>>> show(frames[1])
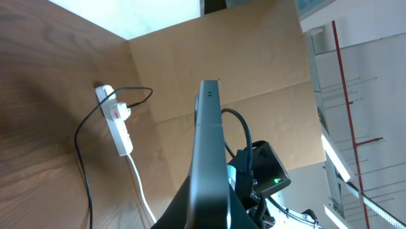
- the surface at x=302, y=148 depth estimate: 40.7 inches
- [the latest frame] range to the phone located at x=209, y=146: 3.2 inches
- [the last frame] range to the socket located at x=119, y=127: 23.1 inches
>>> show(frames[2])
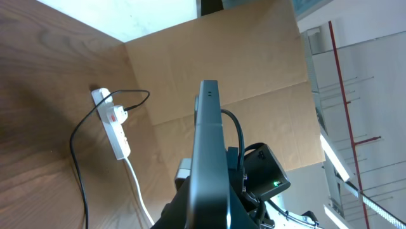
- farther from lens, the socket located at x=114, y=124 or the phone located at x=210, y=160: The socket
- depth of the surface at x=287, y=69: 37.8 inches
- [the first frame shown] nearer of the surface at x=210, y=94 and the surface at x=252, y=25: The surface at x=210, y=94
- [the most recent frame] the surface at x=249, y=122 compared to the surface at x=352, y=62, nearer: The surface at x=249, y=122
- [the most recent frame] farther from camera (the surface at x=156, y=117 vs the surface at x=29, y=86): The surface at x=156, y=117
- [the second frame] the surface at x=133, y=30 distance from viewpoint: 33.1 inches
